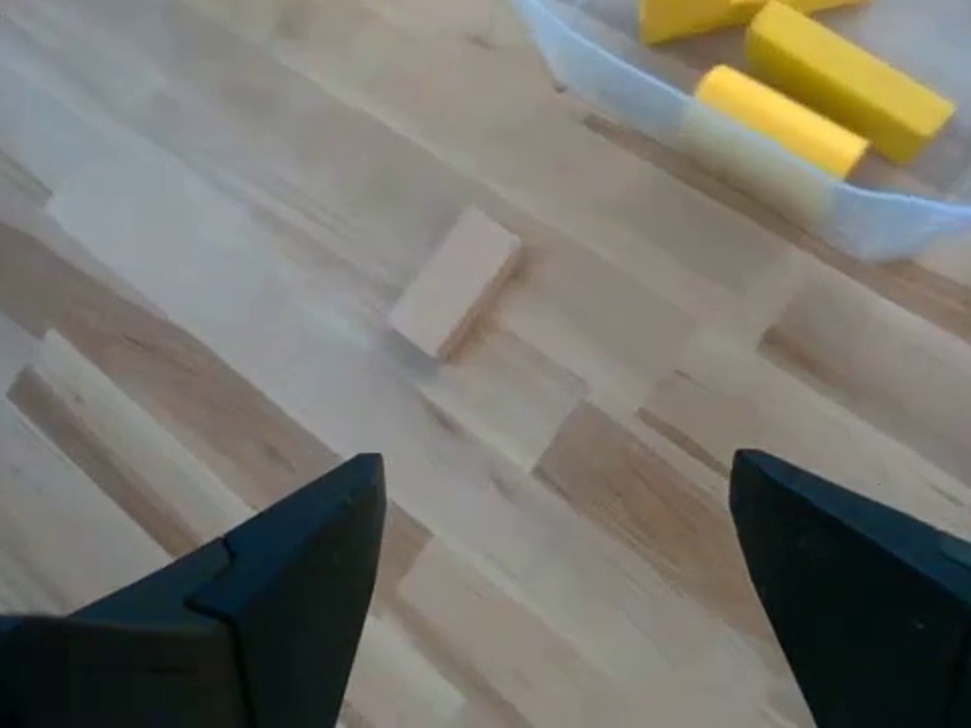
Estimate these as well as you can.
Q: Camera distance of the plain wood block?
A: ~275 millimetres.
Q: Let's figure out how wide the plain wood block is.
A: ~33 millimetres.
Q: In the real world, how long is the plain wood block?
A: ~62 millimetres.
